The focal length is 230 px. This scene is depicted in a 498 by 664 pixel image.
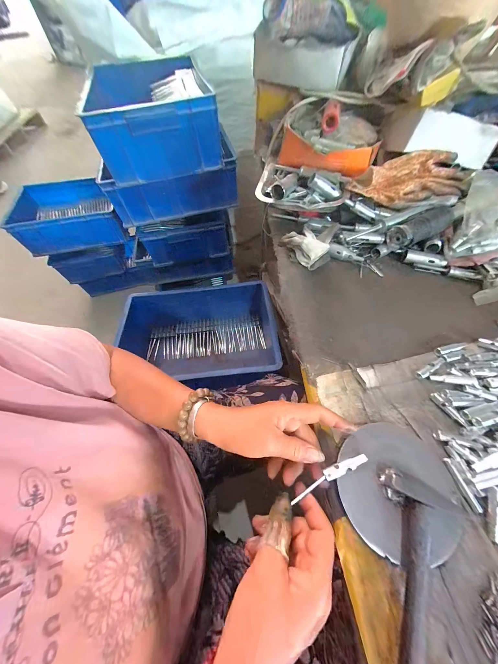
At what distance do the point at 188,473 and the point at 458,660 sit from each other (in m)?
0.329

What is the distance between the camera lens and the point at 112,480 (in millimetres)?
224

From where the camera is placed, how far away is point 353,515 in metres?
0.238

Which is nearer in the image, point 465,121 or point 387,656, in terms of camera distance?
point 387,656

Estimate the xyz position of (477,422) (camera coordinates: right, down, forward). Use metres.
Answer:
(0.273, 0.108, 0.270)

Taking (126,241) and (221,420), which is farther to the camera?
(126,241)

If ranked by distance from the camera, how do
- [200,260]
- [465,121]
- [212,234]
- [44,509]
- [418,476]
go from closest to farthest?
1. [44,509]
2. [418,476]
3. [465,121]
4. [212,234]
5. [200,260]

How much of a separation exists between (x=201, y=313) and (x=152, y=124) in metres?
0.447

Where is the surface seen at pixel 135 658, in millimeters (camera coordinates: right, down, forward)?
(-93, 267, 185)

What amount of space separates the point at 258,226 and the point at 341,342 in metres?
0.963

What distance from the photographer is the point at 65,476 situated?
19.2 centimetres

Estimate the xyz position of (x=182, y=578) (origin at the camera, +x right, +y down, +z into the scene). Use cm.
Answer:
(-7.8, 28.9, 26.5)

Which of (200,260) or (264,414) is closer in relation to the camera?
(264,414)

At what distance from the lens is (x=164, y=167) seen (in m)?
0.580

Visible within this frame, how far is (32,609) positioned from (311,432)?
0.850 feet

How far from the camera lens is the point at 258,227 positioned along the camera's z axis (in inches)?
45.01

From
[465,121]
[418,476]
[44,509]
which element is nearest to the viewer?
[44,509]

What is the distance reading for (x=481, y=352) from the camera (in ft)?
1.105

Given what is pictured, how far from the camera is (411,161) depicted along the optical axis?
0.424 metres

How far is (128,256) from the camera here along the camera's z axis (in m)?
0.999

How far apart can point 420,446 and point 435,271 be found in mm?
324

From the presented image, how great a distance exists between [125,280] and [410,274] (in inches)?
43.68

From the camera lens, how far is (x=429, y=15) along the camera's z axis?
1.251ft
